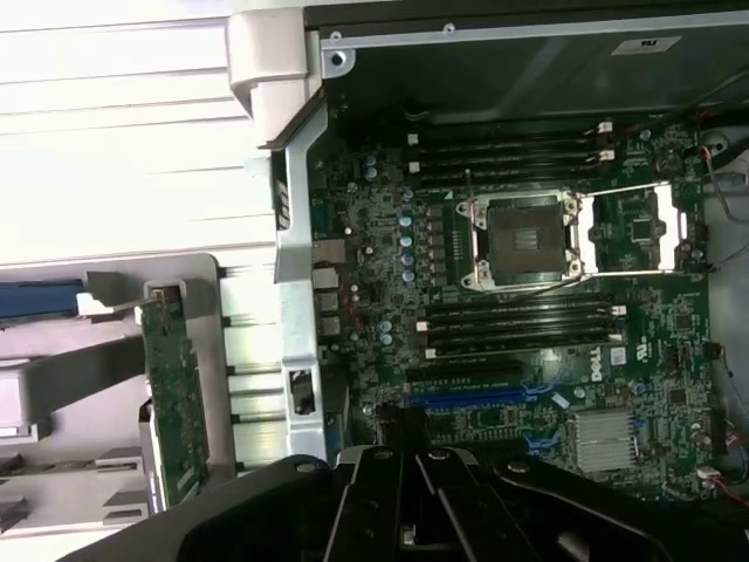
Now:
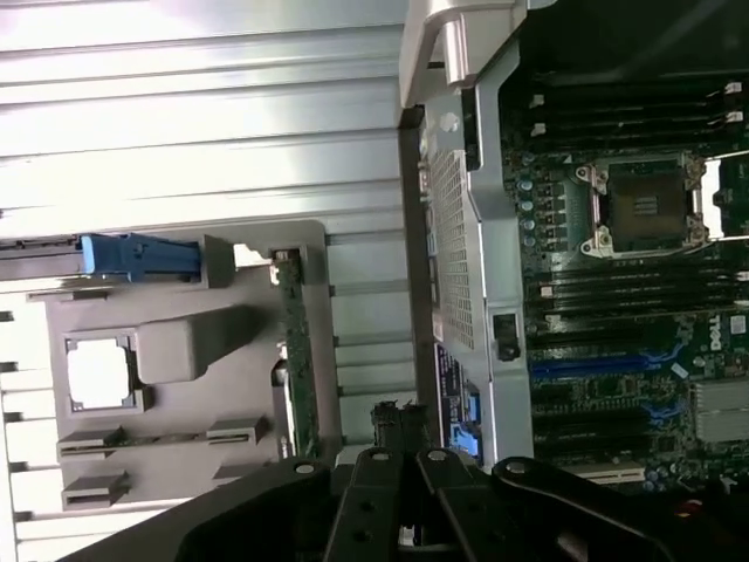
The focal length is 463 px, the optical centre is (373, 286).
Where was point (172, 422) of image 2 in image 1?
[69, 449]
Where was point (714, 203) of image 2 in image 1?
[590, 238]
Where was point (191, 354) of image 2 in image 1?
[25, 398]
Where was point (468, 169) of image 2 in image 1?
[279, 228]
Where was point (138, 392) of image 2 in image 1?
[33, 422]
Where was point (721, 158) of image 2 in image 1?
[595, 195]
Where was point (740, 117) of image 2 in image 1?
[611, 156]
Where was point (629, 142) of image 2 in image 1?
[509, 178]
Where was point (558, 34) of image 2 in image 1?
[405, 84]
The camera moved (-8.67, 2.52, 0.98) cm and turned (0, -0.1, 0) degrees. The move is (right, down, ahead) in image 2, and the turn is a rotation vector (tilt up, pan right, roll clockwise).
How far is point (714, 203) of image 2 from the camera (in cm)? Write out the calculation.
In image 1: (590, 238)
Lens distortion: small
Corrected for the turn = (590, 238) rotated by (0, 0.1, 0) degrees = (591, 238)
Shift in x = 591 - 714 = -123 px
Pixels from centre = 591 - 373 = 218 px
Depth = (focal length * move right - pixels from centre * move ahead) / shift = (463 * (-8.67) - 218 * 0.98) / (-123) = (-4014.21 - 213.64) / (-123) = -4227.85 / (-123) = 34.4 cm
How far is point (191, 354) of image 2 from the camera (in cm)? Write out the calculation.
In image 1: (25, 398)
Lens distortion: small
Corrected for the turn = (25, 398) rotated by (0, 0.1, 0) degrees = (26, 398)
Shift in x = 26 - 191 = -165 px
Pixels from centre = 26 - 373 = -347 px
Depth = (focal length * move right - pixels from centre * move ahead) / shift = (463 * (-8.67) - (-347) * 0.98) / (-165) = (-4014.21 - (-340.06)) / (-165) = -3674.15 / (-165) = 22.3 cm
